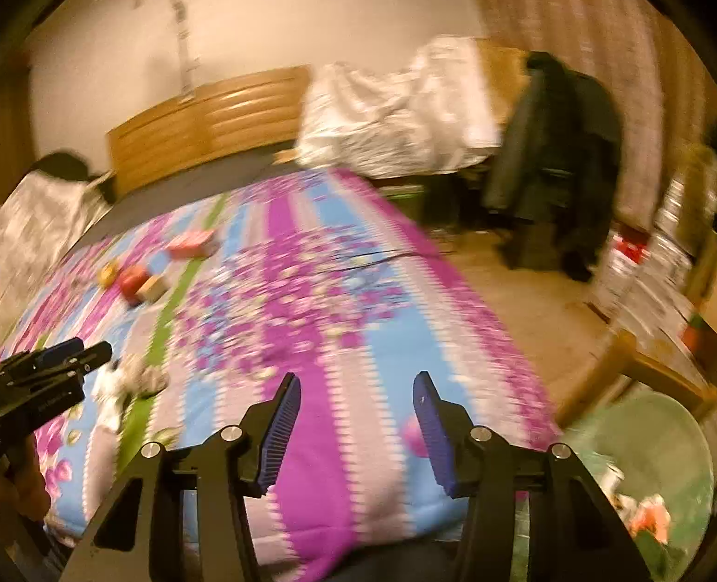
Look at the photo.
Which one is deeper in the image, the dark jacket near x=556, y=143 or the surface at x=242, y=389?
The dark jacket near x=556, y=143

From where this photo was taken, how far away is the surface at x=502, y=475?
2.0 inches

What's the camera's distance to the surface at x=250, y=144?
62.8 inches

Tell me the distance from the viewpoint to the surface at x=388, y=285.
14.7 inches

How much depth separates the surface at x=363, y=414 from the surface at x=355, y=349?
2.4 inches

